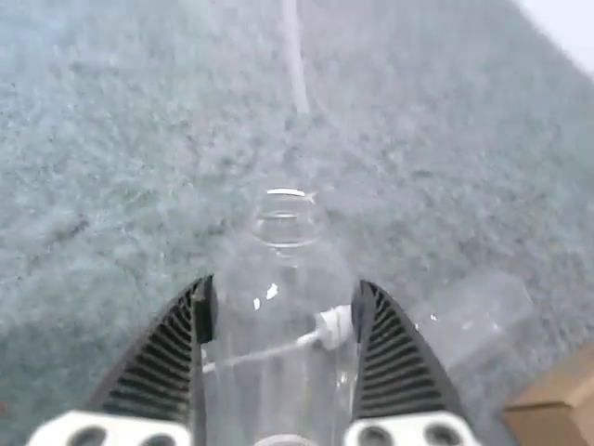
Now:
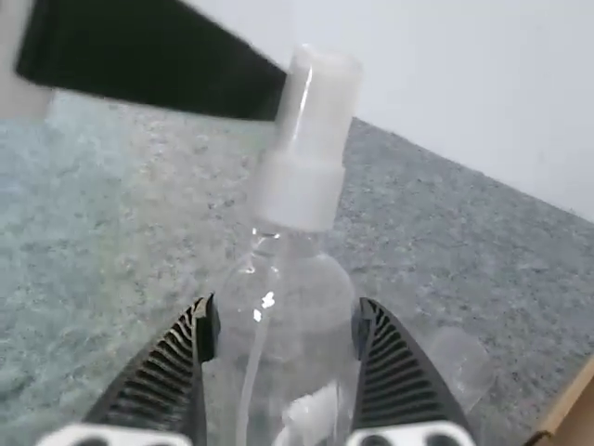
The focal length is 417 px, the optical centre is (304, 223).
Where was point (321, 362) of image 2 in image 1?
hidden
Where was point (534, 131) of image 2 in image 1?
out of view
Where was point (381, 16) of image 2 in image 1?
out of view
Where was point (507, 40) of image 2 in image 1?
out of view
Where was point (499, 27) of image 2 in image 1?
out of view
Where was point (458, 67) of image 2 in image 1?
out of view
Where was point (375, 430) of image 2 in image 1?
on the gripper
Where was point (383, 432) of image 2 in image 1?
on the gripper
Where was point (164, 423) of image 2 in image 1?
on the gripper
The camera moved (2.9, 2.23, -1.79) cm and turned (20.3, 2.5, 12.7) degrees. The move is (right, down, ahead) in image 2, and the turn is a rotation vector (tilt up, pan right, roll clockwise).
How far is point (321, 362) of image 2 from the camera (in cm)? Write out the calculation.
Match in image 1: hidden, so can't triangulate
Depth by eye ≈ 12.3 cm
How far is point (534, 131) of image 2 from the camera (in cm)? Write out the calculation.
Match in image 1: out of view, so can't triangulate
Depth by eye ≈ 43.9 cm
